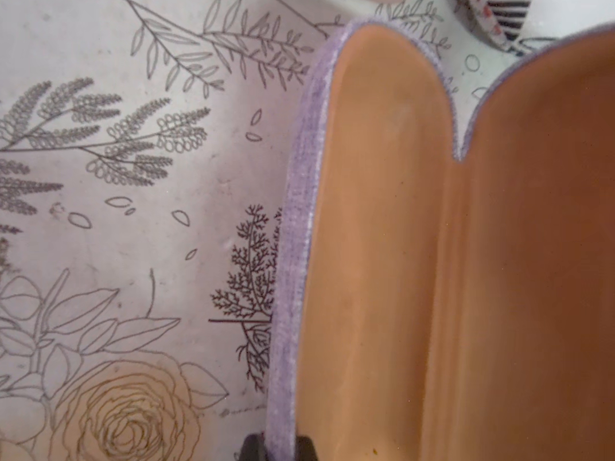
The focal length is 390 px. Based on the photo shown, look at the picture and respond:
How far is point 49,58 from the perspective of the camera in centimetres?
9.2

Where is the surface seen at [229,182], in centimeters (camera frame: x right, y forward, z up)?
(-2.3, 10.9, 1.3)

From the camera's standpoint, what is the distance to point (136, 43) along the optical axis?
99 millimetres

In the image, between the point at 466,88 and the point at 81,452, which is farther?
the point at 466,88

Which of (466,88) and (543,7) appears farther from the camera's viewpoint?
(466,88)

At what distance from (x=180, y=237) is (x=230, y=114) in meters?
0.035

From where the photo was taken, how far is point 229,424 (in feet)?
0.364

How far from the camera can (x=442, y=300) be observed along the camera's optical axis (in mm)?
130

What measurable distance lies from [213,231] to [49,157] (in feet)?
0.143

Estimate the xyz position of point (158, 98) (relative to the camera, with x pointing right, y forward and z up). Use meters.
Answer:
(-0.040, 0.102, 0.033)

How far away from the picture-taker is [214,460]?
0.110 meters

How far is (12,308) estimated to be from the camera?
90 mm

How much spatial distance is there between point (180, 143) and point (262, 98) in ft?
0.088

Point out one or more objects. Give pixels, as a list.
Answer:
- open lilac glasses case (529,262)

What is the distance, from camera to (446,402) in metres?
0.126

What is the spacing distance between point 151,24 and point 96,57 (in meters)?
0.017

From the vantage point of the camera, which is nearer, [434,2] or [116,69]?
[116,69]

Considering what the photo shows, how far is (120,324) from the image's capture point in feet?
0.326
